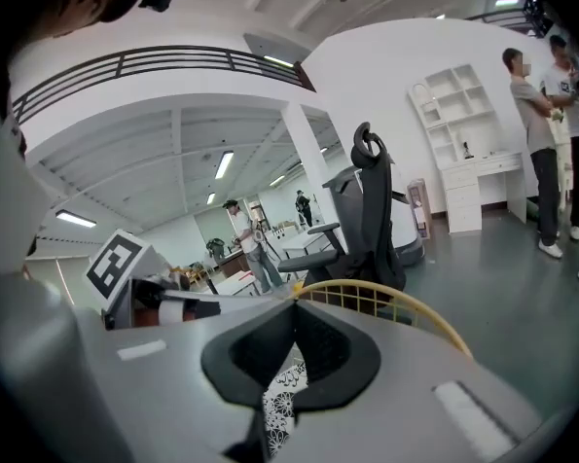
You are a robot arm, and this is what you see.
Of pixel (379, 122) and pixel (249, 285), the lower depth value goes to pixel (249, 285).
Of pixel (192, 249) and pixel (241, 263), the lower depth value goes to pixel (241, 263).
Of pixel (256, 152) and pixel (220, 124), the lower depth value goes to pixel (220, 124).
